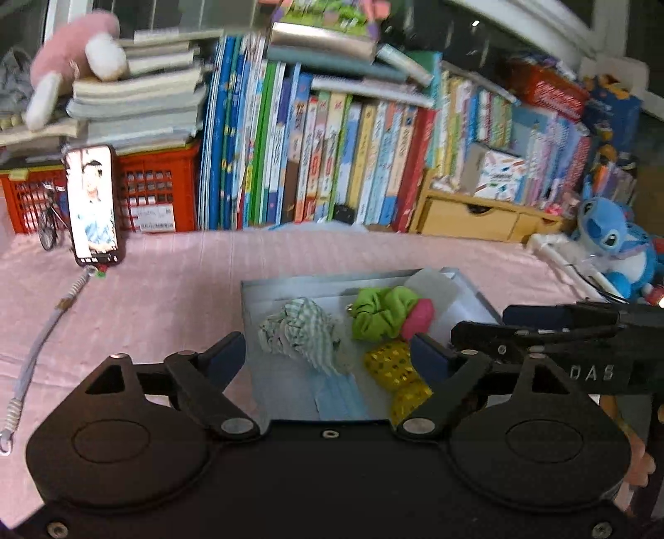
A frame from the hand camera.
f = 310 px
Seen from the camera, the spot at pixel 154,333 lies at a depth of 278 mm.
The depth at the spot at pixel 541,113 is 497 mm.
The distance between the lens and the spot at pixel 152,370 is 81 mm.
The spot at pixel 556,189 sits 611 mm from the camera.
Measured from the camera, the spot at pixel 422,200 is 520 mm away.
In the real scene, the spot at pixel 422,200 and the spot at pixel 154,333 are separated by 457 mm, point to point.
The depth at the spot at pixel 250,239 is 451 mm.
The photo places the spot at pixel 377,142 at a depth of 483 mm.
